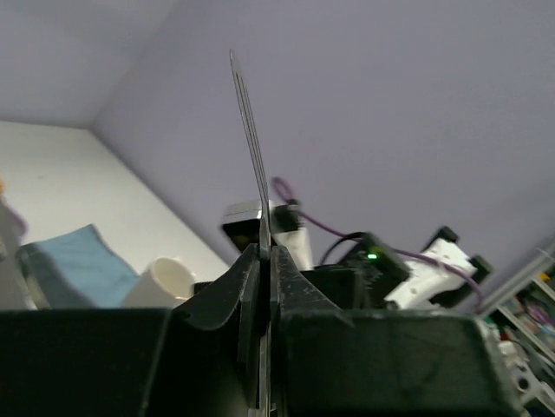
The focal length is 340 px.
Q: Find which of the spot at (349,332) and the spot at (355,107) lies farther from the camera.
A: The spot at (355,107).
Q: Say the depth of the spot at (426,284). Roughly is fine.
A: About 43 cm.
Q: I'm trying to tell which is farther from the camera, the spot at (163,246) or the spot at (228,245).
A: The spot at (228,245).
